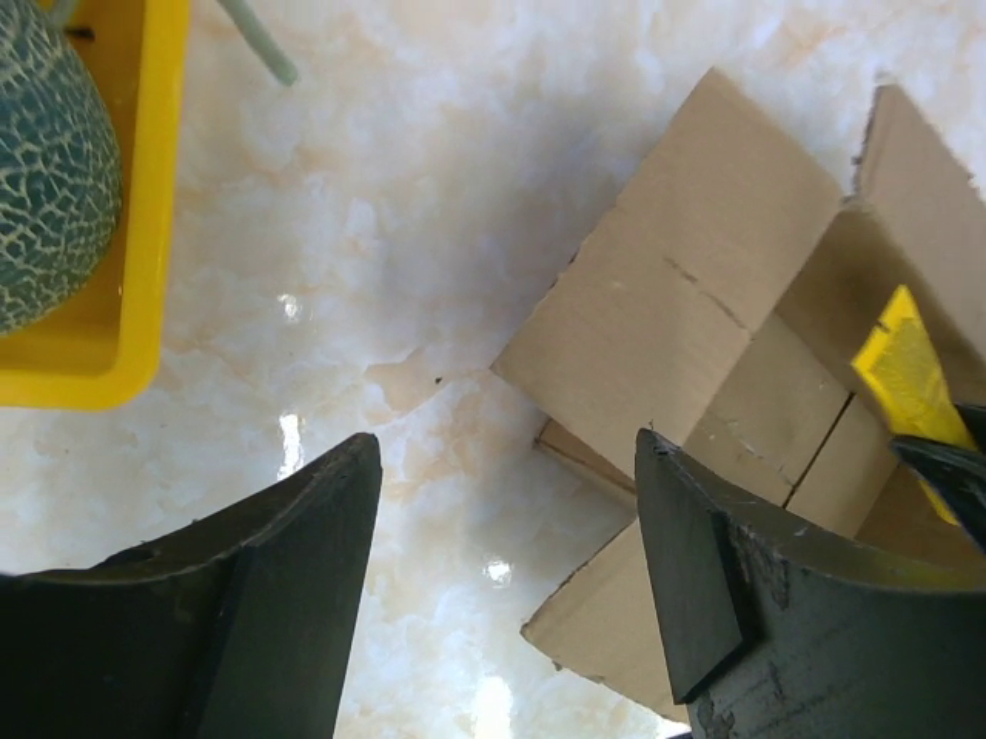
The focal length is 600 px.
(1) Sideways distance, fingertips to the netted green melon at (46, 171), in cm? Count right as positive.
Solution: -11.8
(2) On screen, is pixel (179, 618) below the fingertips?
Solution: yes
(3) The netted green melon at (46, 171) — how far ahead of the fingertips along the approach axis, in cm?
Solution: 5.5
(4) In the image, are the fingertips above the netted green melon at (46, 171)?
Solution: no
